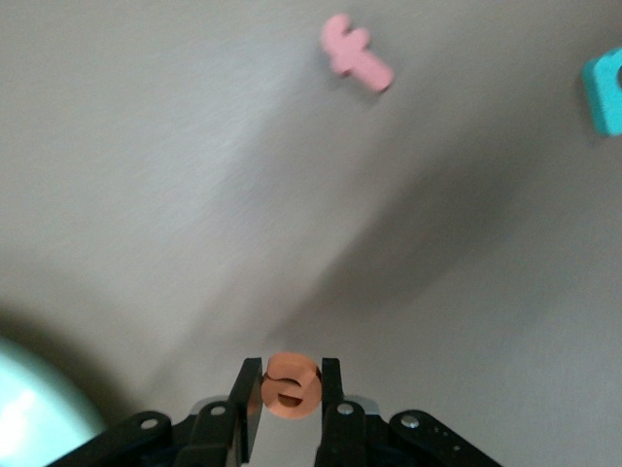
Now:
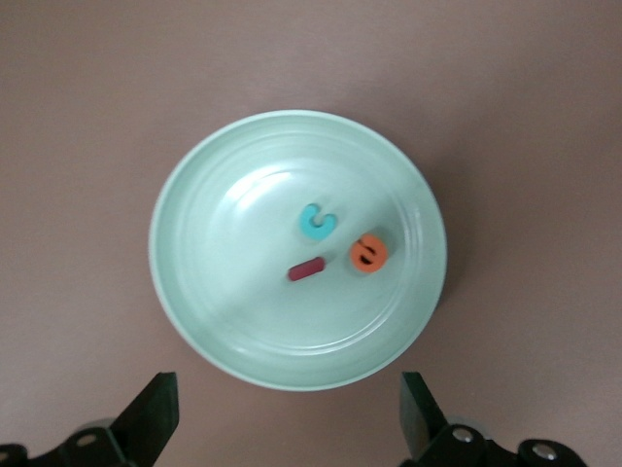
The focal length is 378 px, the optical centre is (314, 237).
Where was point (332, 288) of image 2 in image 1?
out of view
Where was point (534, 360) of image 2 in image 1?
out of view
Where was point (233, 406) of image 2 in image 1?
out of view
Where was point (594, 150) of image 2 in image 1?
[299, 295]
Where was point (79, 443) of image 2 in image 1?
on the gripper
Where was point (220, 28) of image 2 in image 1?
out of view
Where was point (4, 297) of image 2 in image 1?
out of view
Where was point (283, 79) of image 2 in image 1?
out of view
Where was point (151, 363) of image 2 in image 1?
out of view
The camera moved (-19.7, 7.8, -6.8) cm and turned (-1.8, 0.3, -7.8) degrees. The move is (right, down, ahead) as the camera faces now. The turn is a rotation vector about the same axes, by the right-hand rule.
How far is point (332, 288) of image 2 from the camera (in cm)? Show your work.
Same point in image 1: out of view, so can't triangulate
Estimated depth ≈ 27.2 cm
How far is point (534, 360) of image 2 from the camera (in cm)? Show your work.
Same point in image 1: out of view, so can't triangulate
Estimated depth ≈ 28.9 cm
